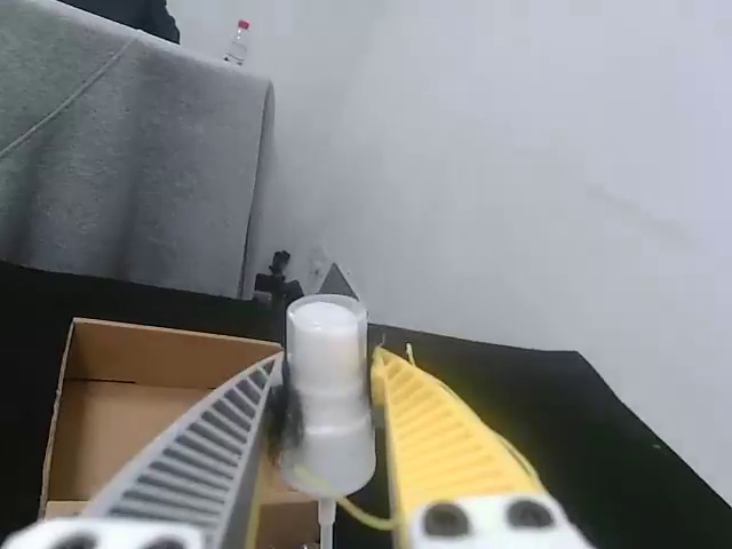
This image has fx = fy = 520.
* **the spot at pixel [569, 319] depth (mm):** 885
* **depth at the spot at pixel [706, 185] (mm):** 722
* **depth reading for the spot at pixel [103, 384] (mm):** 391
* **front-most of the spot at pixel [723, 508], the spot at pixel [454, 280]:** spot at pixel [723, 508]
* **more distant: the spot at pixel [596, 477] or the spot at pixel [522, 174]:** spot at pixel [522, 174]
